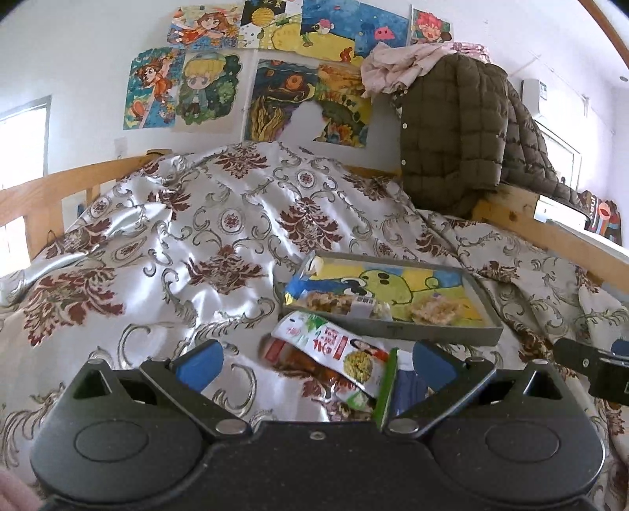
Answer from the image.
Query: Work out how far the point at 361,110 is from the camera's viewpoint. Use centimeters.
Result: 115.6cm.
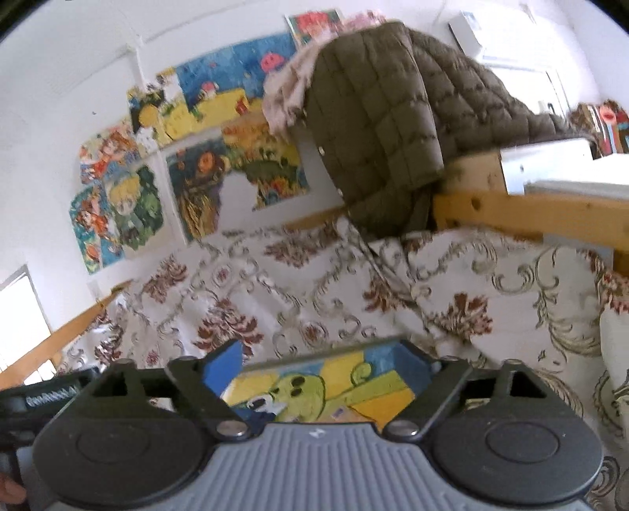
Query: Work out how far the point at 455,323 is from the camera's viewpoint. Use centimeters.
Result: 36.5cm.
